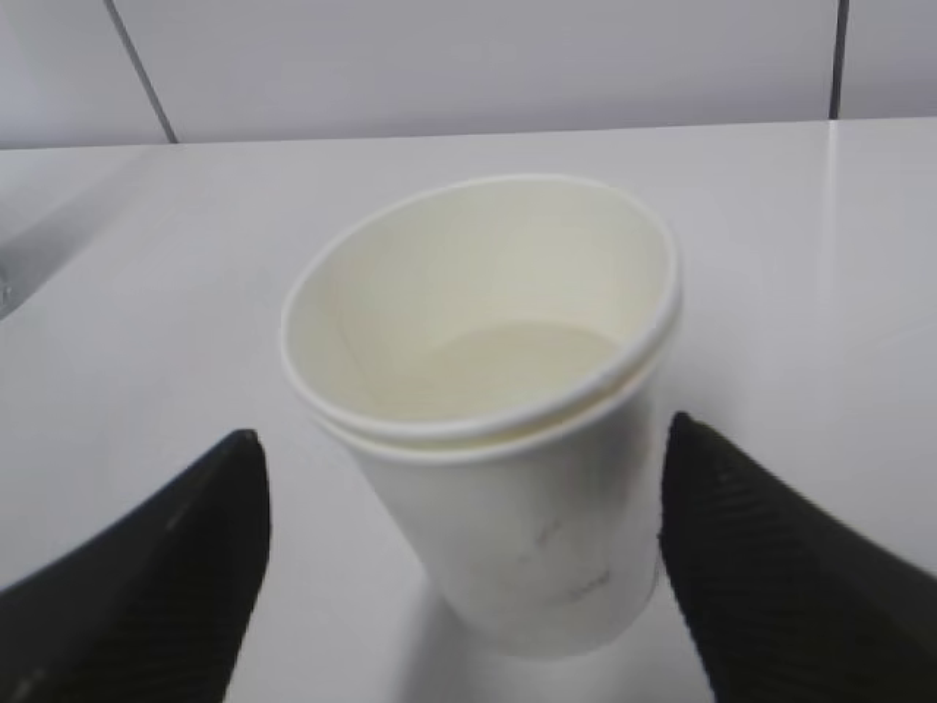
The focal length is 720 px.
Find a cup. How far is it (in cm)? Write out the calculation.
Position in the image: (476, 340)
Opposite edges: (454, 609), (493, 177)
Size in pixels = sqrt((493 - 454)**2 + (609 - 177)**2) = 434 px
Physical size ~ 9.7 cm
Depth = focal length * physical size / size in pixels = 720 * 9.7 / 434 = 16.1 cm
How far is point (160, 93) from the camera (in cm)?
48.3
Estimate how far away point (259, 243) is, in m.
0.349
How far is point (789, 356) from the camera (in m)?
0.216
